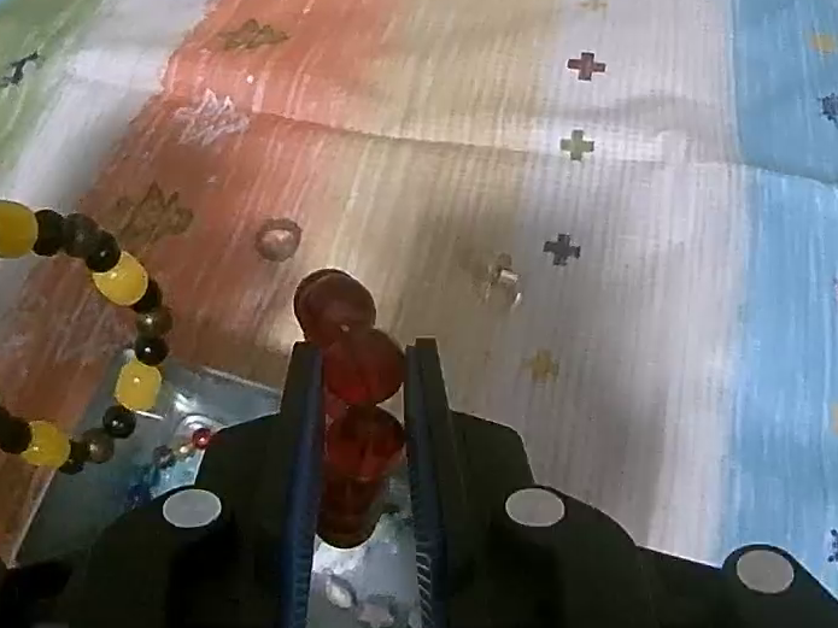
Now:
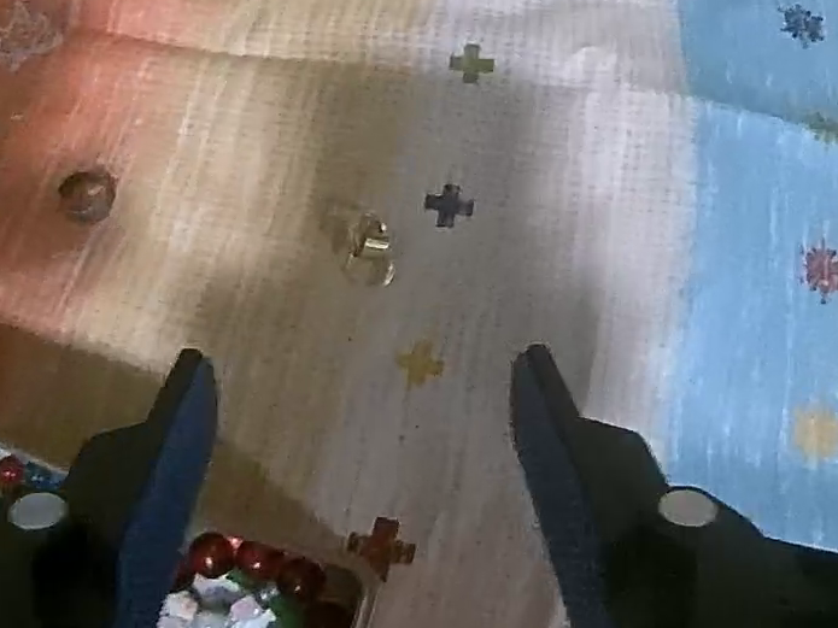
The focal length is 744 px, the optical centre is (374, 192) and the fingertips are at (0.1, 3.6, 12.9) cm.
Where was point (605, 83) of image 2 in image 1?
[679, 159]
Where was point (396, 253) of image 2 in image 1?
[522, 286]
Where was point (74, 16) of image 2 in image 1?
[256, 104]
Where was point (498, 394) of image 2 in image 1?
[599, 392]
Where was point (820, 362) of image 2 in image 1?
out of view
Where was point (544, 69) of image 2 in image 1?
[632, 148]
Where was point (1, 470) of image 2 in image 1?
[196, 438]
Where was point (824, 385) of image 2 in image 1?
out of view
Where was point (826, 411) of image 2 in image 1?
out of view
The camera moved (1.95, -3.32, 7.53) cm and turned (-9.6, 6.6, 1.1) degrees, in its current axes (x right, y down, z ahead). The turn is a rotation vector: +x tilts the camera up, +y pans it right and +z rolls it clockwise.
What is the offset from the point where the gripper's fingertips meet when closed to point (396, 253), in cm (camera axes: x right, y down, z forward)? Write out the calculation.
Same point in image 1: (522, 286)
Lens distortion: small
With the camera's turn undone = (522, 286) rotated by (9.6, -6.6, -1.1) degrees = (434, 158)
Parallax in y = 158 - 253 = -95 px
Pixels from centre = 158 - 192 = -34 px
Depth = (focal length * move down - pixels from centre * move ahead) / parallax = (744 * (-3.32) - (-34) * 7.53) / (-95) = (-2470.08 - (-256.02)) / (-95) = -2214.06 / (-95) = 23.3 cm
Right of the camera = (x - centre x) * depth / focal length = (396 - 374) * 23.3 / 744 = 0.7 cm
Down from the camera = (y - centre y) * depth / focal length = (253 - 192) * 23.3 / 744 = 1.9 cm
From the fingertips = (right, down, depth) - fingertips = (0.7, 1.9, 23.3) - (0.1, 3.6, 12.9) = (0.6, -1.7, 10.4) cm
If I closed now, would that point be between the fingertips? no
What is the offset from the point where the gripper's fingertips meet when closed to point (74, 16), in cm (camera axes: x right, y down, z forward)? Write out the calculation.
Same point in image 1: (256, 104)
Lens distortion: too large to triangulate
Estimated depth: about 29.0 cm
Right of the camera: about -12.7 cm
Down from the camera: about -7.5 cm
From the fingertips = (right, down, depth) - fingertips = (-12.7, -7.5, 29.0) - (0.1, 3.6, 12.9) = (-12.8, -11.1, 16.1) cm
If I closed now, would that point be between the fingertips? no
